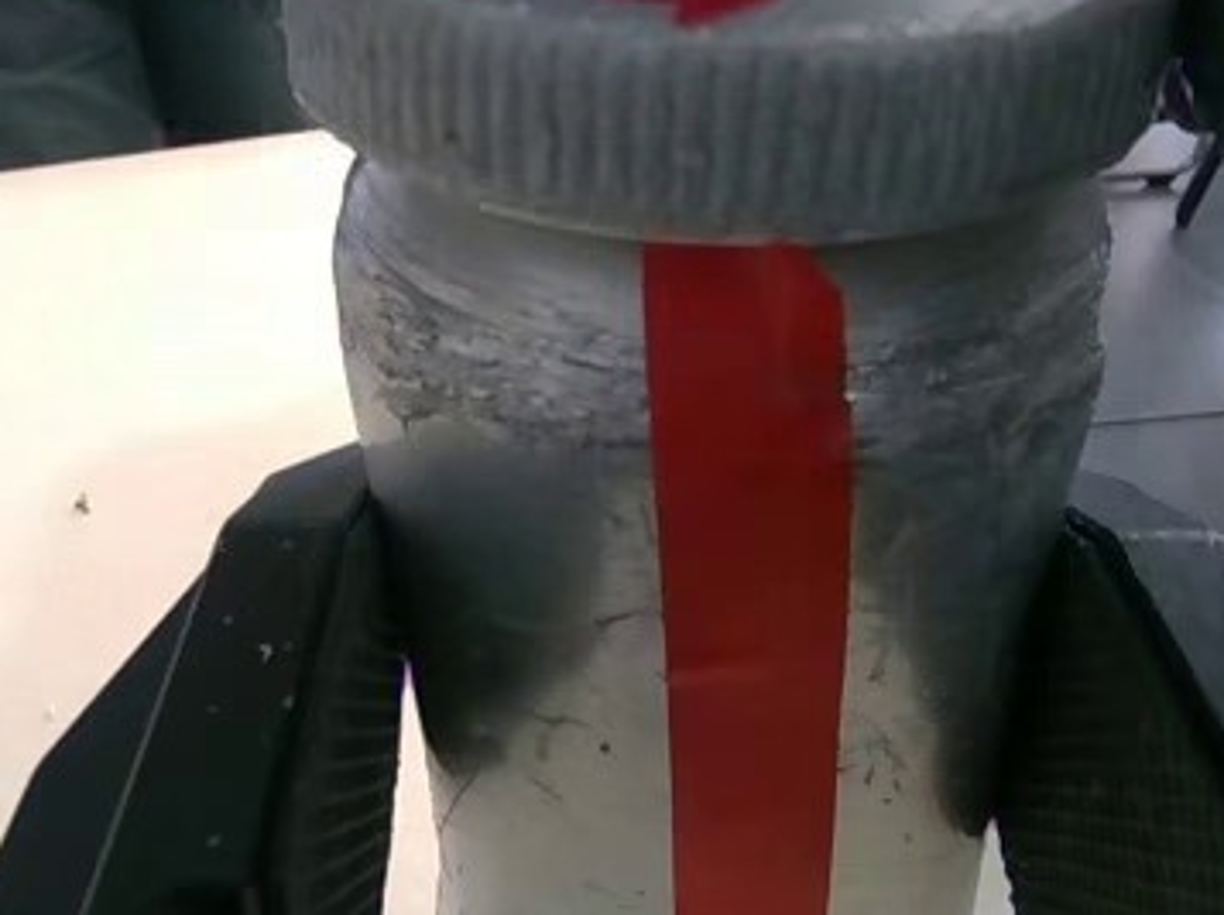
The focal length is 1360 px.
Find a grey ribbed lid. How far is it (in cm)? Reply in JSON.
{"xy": [958, 49], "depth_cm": 5.7}
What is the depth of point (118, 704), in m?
0.068
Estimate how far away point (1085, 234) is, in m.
0.068
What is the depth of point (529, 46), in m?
0.058
